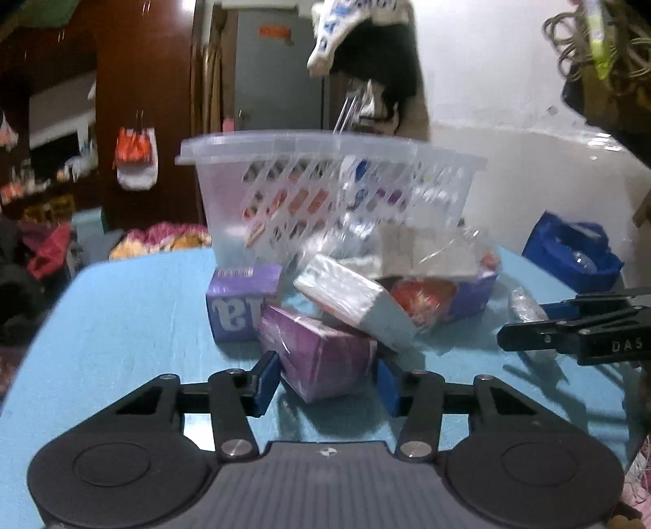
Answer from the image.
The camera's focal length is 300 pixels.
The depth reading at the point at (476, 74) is 0.740 meters.
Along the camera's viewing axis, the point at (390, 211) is 0.252 meters out.
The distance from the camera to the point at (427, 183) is 0.246 meters.
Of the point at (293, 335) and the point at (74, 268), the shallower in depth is the point at (293, 335).
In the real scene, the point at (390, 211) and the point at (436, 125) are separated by 1.037 meters, point to point.
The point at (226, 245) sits 0.230 meters from the camera.
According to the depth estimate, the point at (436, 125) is 1.021 meters from the camera.
